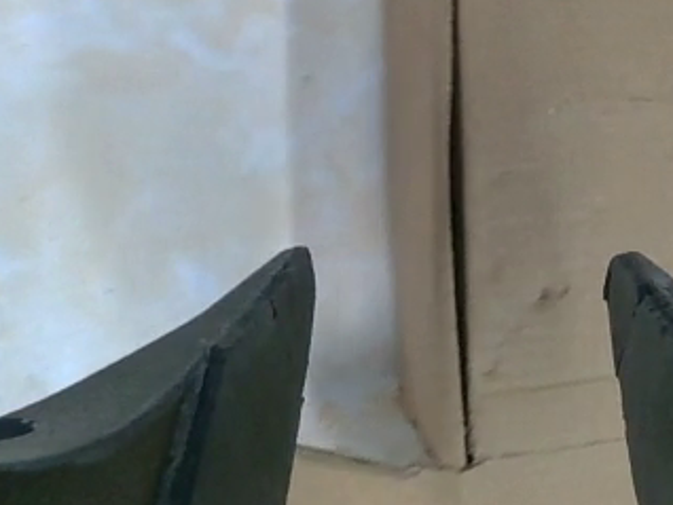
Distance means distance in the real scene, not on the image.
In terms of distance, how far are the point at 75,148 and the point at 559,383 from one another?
14.2 cm

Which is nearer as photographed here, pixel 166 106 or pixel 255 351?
pixel 255 351

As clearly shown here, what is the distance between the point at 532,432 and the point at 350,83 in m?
0.110

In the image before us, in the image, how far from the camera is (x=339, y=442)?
25.8cm

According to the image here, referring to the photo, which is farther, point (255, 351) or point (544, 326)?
point (544, 326)

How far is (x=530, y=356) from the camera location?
193 millimetres

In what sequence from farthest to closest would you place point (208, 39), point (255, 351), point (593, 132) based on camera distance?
point (208, 39) > point (593, 132) > point (255, 351)

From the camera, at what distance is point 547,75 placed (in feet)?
0.596

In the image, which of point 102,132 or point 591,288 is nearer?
point 591,288

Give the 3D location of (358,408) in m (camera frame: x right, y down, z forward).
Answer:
(0.007, 0.047, 0.256)

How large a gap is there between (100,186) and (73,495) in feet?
0.590

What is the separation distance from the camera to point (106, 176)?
236mm

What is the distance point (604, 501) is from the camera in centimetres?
20.3

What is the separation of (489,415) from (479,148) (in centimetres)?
6.2

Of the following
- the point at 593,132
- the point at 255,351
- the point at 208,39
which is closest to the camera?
the point at 255,351

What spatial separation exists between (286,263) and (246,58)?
0.352 feet

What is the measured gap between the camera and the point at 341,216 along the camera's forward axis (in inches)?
9.66

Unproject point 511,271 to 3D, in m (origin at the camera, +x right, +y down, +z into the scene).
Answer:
(0.040, 0.004, 0.188)

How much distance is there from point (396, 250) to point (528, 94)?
7.9 cm

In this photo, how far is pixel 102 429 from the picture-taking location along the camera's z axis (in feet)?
0.264

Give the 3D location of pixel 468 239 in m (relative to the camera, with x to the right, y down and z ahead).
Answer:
(0.030, -0.003, 0.186)

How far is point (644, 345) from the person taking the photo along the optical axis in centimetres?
12.1

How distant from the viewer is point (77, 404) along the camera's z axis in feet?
0.293
